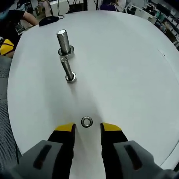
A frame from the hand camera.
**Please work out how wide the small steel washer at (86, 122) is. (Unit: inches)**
Best guess: 0.7 inches.

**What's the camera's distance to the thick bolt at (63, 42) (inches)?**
Approximately 5.0 inches.

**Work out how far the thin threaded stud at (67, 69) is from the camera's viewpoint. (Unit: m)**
Depth: 0.106 meters.

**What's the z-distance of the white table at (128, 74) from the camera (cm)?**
Around 14.4 centimeters.

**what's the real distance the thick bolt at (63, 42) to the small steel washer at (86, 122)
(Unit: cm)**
Roughly 14.6 centimeters in a straight line.

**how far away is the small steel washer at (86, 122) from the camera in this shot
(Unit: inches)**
I'd estimate 4.7 inches.

